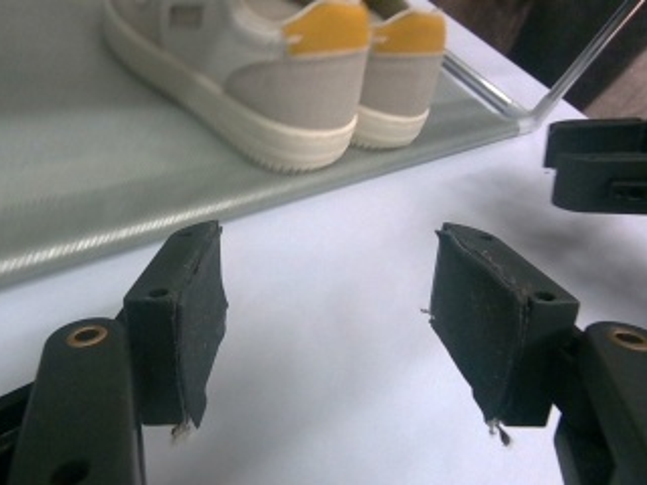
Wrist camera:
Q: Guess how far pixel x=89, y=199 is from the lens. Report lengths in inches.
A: 6.0
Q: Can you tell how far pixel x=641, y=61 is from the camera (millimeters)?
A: 1117
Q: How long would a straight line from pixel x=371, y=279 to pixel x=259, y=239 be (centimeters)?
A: 4.9
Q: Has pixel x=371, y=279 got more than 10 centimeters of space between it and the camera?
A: Yep
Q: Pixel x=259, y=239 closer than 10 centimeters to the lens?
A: Nope
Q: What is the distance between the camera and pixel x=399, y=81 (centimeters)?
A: 21.3
